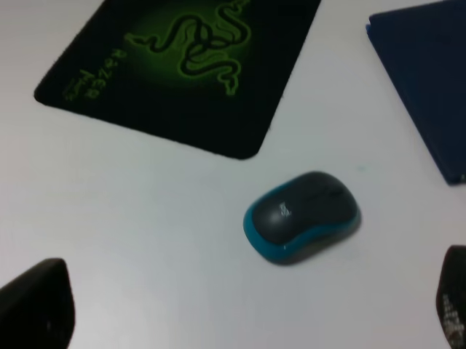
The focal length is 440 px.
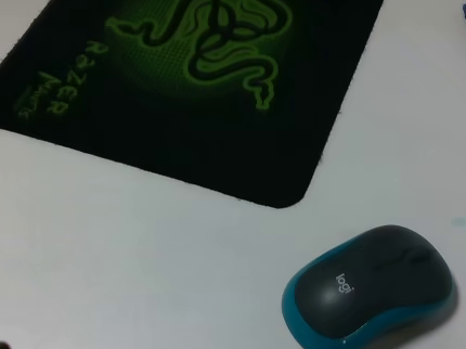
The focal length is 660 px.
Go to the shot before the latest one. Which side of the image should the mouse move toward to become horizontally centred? left
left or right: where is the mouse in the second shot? right
